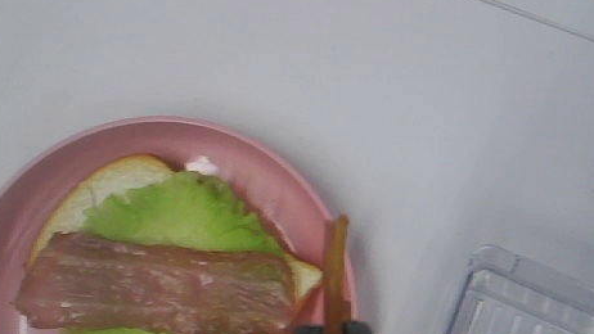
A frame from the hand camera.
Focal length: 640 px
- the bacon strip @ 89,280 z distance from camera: 31.6 cm.
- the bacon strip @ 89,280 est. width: 4.1 cm.
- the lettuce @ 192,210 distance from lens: 33.0 cm.
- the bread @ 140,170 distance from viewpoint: 33.9 cm.
